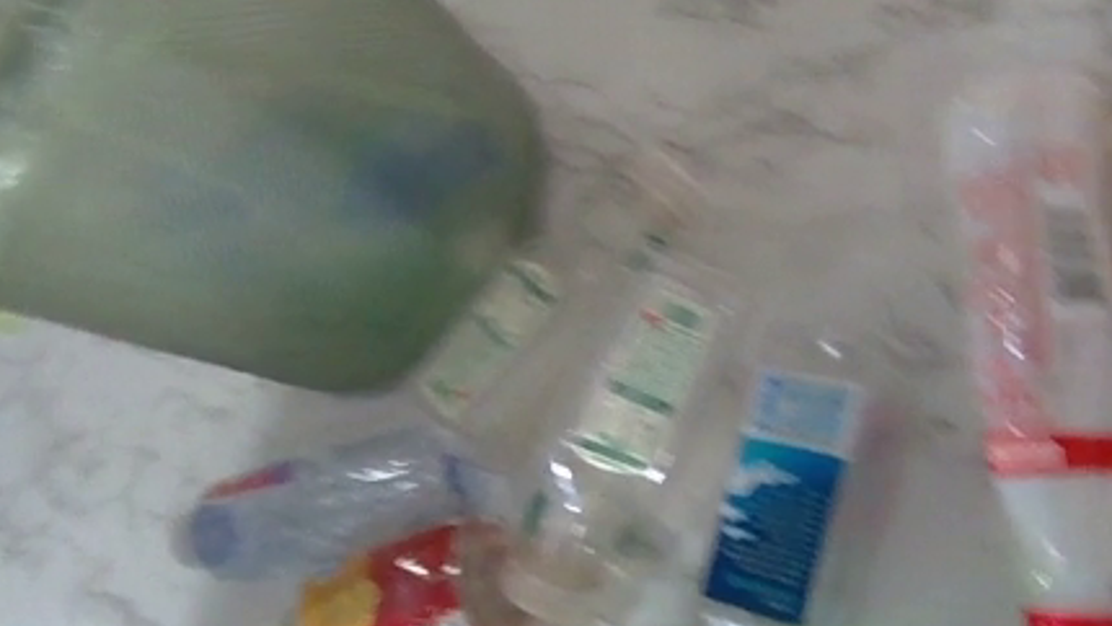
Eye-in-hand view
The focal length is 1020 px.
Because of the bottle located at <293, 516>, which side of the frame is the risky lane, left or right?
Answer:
Left
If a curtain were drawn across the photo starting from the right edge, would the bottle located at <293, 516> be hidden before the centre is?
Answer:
No
